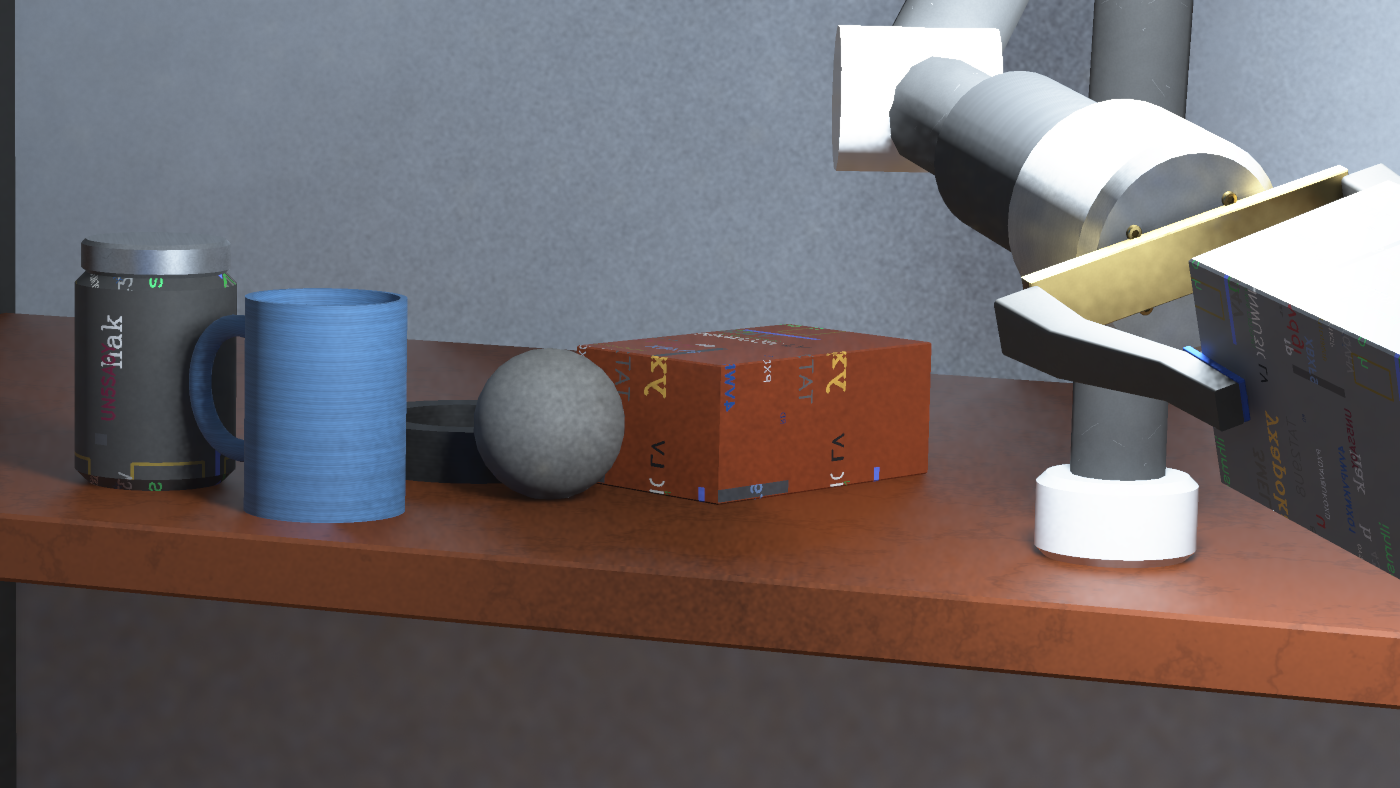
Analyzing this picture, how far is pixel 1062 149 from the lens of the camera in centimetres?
120.2

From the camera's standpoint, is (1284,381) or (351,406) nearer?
(1284,381)

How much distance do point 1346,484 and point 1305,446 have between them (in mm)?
19

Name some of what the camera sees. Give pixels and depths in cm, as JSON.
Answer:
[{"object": "jar", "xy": [150, 358], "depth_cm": 171.2}, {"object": "box", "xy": [766, 411], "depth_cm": 173.9}]

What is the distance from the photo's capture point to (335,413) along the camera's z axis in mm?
1646

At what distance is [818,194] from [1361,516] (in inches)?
46.91

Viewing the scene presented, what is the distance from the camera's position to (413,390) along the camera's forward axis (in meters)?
2.080

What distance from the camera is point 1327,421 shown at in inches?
41.49

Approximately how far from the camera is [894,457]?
1808mm

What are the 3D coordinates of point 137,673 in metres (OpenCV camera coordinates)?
(-0.356, 0.177, 2.420)

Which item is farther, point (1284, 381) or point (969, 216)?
point (969, 216)

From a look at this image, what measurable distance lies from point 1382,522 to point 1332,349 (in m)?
0.050

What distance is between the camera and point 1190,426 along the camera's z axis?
6.589 ft

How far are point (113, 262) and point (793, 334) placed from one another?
1.092ft

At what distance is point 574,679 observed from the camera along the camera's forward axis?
232.0 centimetres

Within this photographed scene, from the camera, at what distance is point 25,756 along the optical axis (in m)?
2.455

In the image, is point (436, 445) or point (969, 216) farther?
point (436, 445)

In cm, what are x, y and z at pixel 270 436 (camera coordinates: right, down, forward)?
(-18.6, 1.8, 165.4)
